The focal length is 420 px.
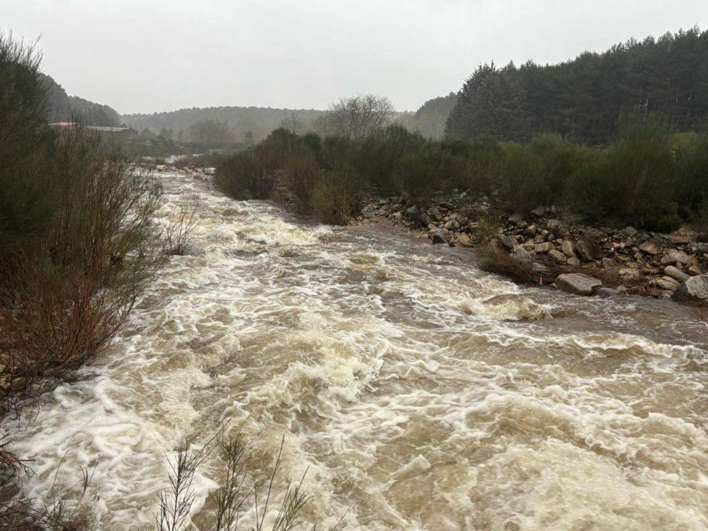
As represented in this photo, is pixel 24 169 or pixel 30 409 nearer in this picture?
pixel 30 409

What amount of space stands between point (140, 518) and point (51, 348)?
190cm

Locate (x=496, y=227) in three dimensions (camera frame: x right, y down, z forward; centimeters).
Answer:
(317, -85, 934)

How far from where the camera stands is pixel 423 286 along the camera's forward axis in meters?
6.59

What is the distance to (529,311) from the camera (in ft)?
18.2

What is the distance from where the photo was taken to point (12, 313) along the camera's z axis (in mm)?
3407

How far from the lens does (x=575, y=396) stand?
360cm

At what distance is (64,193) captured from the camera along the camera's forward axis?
4307 mm

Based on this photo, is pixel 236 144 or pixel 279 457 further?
pixel 236 144

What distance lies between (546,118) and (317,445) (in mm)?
37561

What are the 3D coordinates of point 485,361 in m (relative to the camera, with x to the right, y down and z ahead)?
(1.34, 0.98, 4.29)

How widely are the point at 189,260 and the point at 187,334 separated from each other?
3242 mm

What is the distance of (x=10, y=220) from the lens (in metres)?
4.02

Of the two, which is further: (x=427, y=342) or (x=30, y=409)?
(x=427, y=342)

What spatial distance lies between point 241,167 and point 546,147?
10300mm

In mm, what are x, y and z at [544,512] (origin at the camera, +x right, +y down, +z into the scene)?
(1095, 1420, 2421)

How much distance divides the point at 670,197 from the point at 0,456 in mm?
9920

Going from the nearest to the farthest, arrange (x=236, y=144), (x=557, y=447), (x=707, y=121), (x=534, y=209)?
(x=557, y=447)
(x=534, y=209)
(x=707, y=121)
(x=236, y=144)

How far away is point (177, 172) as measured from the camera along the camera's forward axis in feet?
84.7

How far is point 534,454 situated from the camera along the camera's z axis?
287cm

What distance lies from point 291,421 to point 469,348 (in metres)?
2.23

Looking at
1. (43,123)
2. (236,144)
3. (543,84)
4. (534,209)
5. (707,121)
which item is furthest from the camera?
(236,144)

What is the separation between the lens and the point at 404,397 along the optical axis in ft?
12.0
